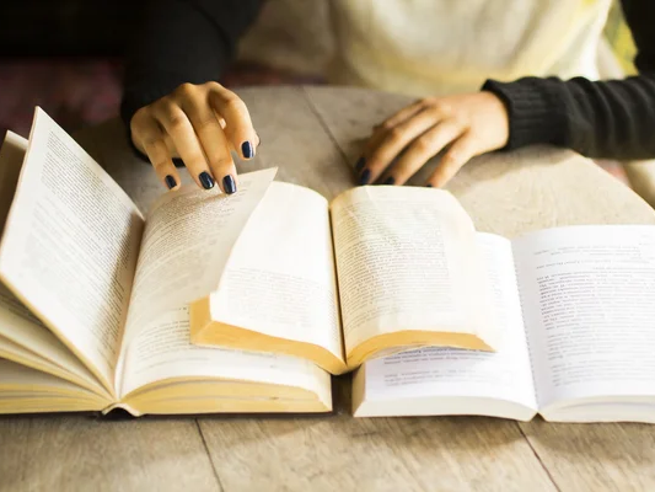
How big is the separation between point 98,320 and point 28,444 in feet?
0.43

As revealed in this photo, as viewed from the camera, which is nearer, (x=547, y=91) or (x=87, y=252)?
(x=87, y=252)

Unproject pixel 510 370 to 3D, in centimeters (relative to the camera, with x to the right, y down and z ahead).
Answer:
(17, 11, 61)

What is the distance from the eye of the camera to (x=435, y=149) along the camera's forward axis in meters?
0.84

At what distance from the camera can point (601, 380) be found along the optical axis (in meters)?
0.60

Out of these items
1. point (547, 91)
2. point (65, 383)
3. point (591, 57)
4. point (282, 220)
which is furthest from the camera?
point (591, 57)

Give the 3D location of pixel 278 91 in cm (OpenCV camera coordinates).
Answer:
(-7, -23, 100)

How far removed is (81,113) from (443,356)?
4.00ft

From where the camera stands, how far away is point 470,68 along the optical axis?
3.73ft

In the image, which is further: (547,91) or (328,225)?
(547,91)

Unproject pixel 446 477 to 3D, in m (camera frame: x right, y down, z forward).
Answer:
(0.10, 0.20, 0.58)

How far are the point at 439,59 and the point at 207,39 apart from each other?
0.39 m

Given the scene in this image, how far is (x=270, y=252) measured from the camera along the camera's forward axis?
0.64 meters

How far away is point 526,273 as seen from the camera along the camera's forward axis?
0.71 metres

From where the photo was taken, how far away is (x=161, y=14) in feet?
3.34

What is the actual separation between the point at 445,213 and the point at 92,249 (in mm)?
353

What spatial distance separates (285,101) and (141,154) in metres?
0.23

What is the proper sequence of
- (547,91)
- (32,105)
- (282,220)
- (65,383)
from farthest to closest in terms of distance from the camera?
(32,105), (547,91), (282,220), (65,383)

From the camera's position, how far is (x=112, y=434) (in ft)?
1.99

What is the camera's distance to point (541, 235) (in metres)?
0.74

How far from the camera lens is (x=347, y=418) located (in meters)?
0.62

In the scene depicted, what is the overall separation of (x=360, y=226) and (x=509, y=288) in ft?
0.54
